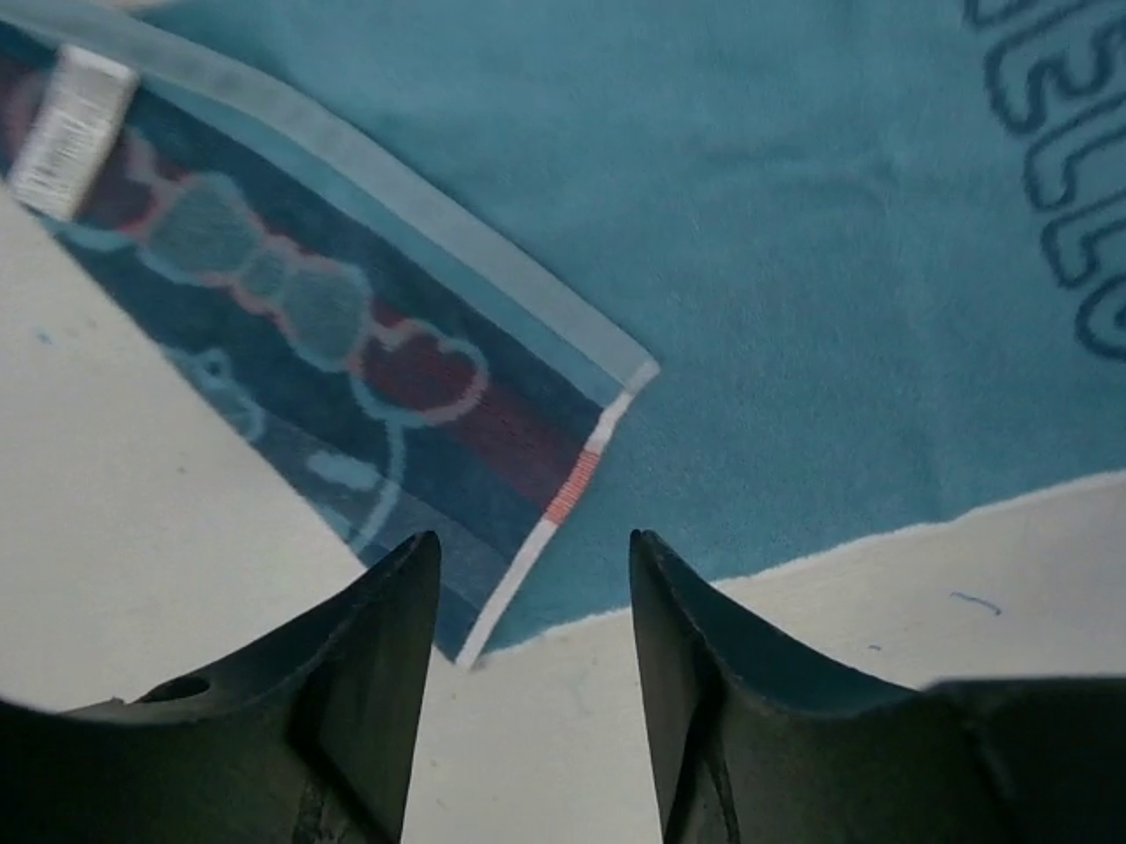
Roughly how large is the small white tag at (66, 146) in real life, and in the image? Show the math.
Actual span ≈ 5.4 cm
Edges: (40, 210), (103, 57)
Span in the image = sqrt((103 - 40)^2 + (210 - 57)^2) = 165 px
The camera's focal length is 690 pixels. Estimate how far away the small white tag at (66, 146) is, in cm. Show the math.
Depth = focal length * actual span / span in the image = 690 * 5.4 / 165 = 22.6 cm
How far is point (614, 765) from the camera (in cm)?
29.6
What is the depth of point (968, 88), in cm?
22.0
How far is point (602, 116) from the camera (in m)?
0.221
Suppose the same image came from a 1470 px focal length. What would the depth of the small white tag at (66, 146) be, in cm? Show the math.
Depth = focal length * actual span / span in the image = 1470 * 5.4 / 165 = 48.1 cm
